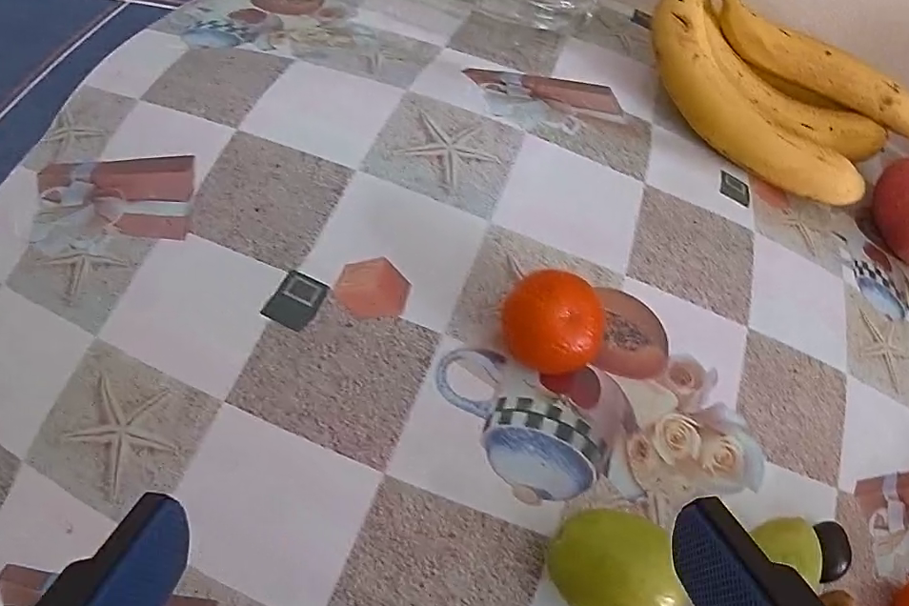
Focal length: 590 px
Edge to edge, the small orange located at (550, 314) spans 39 millimetres.
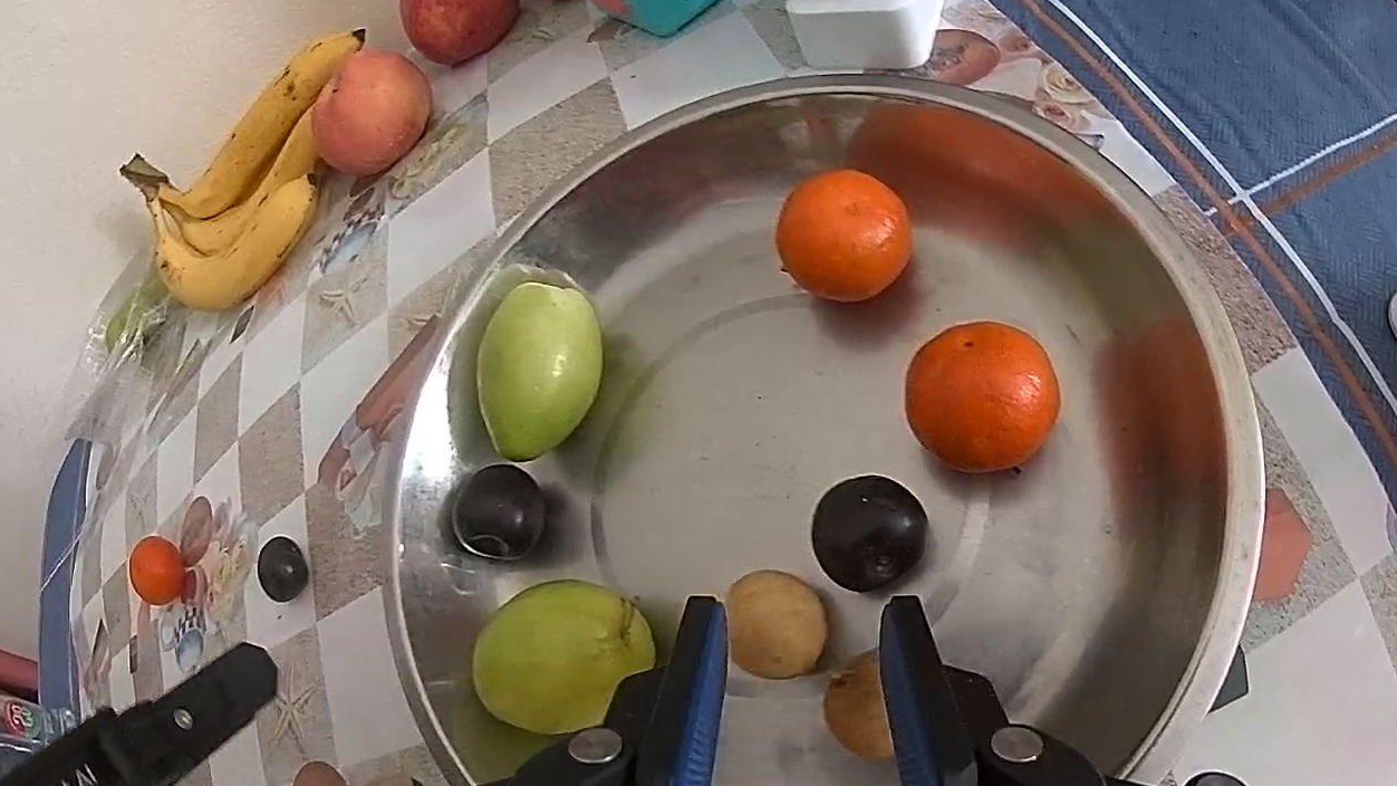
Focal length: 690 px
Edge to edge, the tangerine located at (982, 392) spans 35 millimetres.
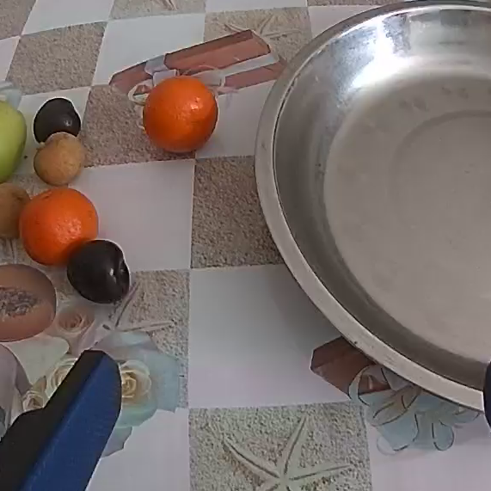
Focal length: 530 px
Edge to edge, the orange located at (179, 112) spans 35 millimetres.
